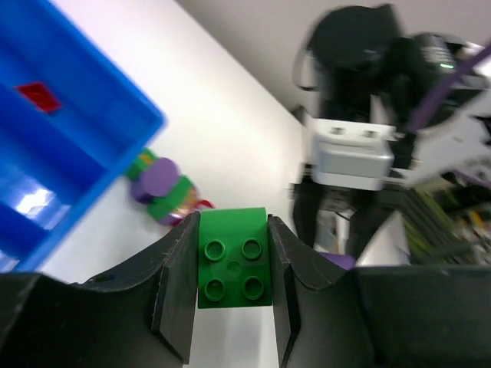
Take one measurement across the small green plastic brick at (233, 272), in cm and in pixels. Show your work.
True span ~ 4.2 cm
Endpoints: (231, 209), (235, 307)
Span in pixels = sqrt((235 - 231)**2 + (307 - 209)**2) = 98 px
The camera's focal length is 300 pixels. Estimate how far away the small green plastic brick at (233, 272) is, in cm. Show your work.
Distance = focal length * true span / span in pixels = 300 * 4.2 / 98 = 12.9 cm
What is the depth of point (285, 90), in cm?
80.5
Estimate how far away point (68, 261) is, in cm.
29.6
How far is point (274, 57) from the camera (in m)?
0.735
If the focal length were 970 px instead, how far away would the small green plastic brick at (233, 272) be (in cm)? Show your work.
Distance = focal length * true span / span in pixels = 970 * 4.2 / 98 = 41.6 cm
